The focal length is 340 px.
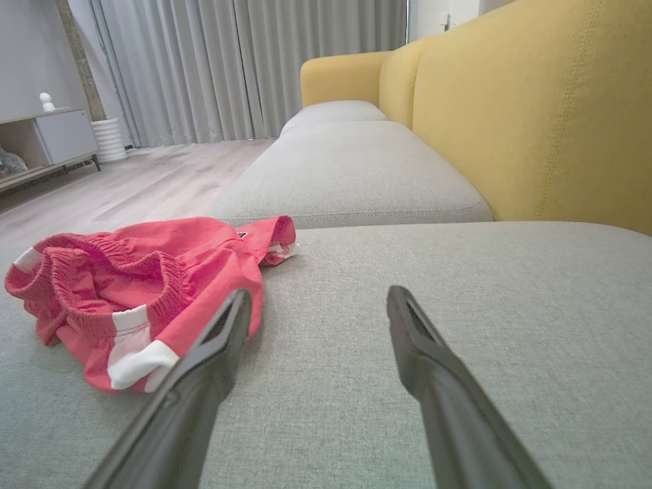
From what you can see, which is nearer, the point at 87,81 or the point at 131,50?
the point at 87,81

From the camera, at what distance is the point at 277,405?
19.4 cm

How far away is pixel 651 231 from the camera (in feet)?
1.800

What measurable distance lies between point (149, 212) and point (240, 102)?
2.175 meters

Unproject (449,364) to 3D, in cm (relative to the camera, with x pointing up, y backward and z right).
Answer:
(-2.6, -7.2, 2.7)

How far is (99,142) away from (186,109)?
958 millimetres

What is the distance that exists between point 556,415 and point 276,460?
0.159 metres

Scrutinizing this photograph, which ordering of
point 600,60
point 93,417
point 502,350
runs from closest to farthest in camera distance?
point 93,417 → point 502,350 → point 600,60

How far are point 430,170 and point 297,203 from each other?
311 mm

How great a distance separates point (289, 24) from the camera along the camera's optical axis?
3.211 m

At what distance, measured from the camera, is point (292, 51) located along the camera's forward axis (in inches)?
129.85

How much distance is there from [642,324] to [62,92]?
12.382ft

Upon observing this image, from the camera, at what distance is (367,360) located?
22.1cm

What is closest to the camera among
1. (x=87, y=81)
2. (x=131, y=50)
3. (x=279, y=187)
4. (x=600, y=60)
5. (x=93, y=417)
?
(x=93, y=417)

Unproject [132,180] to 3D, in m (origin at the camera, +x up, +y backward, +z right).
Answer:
(0.452, -2.369, -1.377)

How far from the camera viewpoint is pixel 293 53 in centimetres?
330.3

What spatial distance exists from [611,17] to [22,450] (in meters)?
0.745

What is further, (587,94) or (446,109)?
(446,109)

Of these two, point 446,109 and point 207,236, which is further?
point 446,109

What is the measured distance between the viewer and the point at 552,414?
183 millimetres

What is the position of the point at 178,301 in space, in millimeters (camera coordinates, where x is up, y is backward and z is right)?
(-40, -226, -102)

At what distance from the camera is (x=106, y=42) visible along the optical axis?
10.762 feet

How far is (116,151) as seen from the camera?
2990 mm
